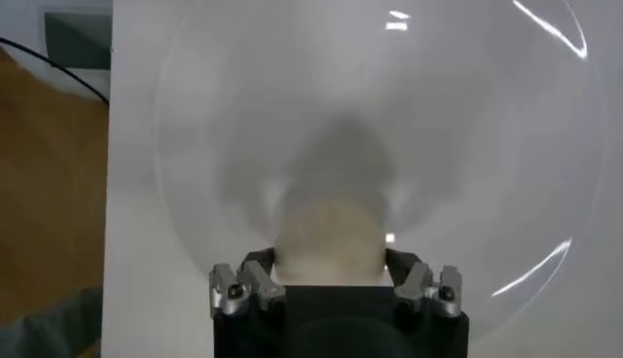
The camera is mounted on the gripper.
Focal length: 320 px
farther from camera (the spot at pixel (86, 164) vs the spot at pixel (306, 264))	the spot at pixel (86, 164)
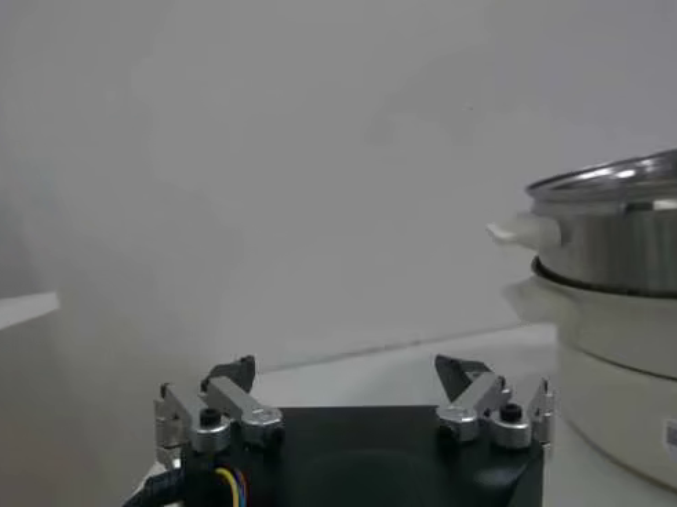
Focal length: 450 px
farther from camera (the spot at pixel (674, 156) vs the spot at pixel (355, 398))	the spot at pixel (355, 398)
